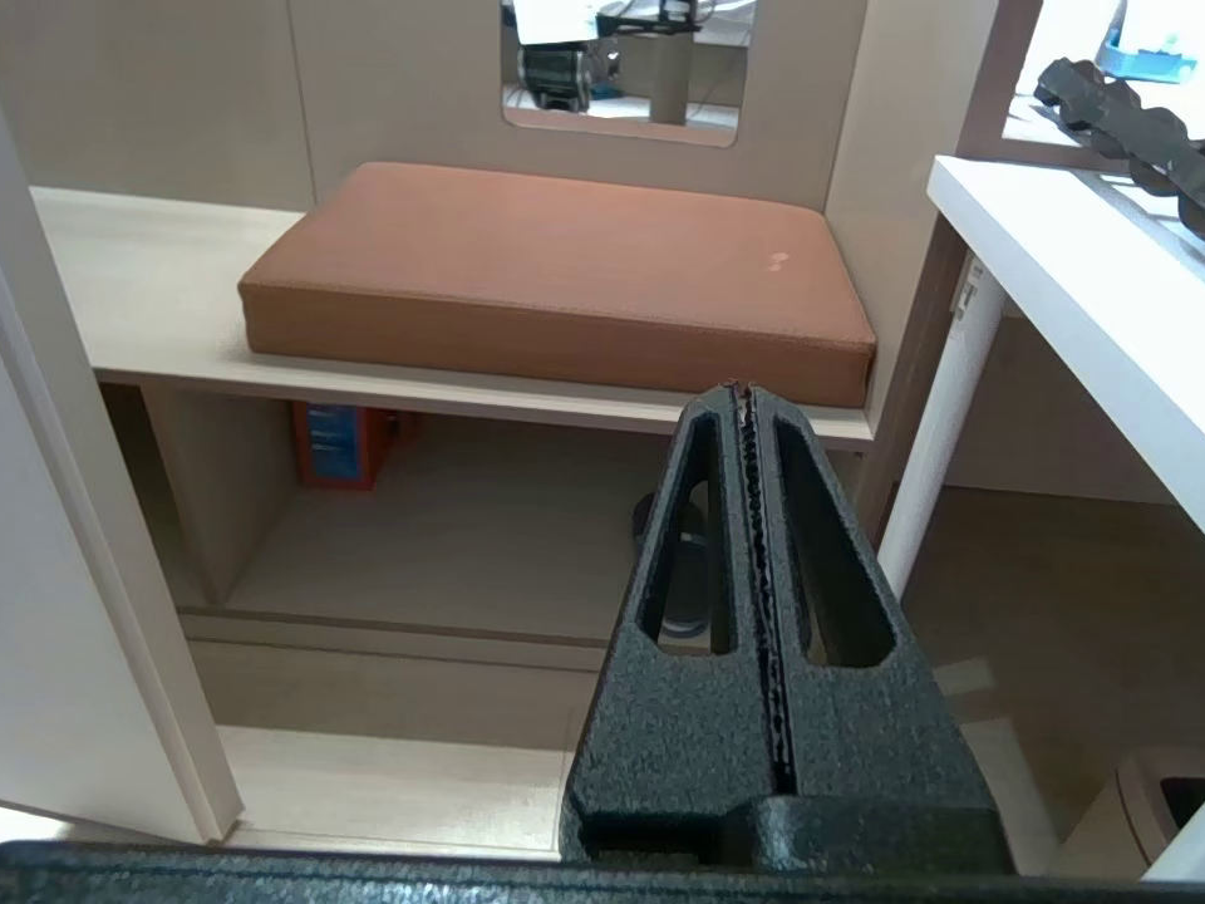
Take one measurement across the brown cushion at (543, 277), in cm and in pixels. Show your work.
Actual size ≈ 66.0 cm
Edges: (268, 252), (860, 307)
Size in the image = √((860 - 268)² + (307 - 252)²) = 595 px
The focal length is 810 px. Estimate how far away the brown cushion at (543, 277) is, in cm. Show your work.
Distance = focal length × actual size / size in the image = 810 × 66.0 / 595 = 89.8 cm
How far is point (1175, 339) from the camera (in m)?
0.415
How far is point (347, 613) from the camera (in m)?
1.060
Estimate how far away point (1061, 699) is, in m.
1.122
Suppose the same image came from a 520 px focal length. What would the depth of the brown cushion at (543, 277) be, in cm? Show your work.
Distance = focal length × actual size / size in the image = 520 × 66.0 / 595 = 57.7 cm
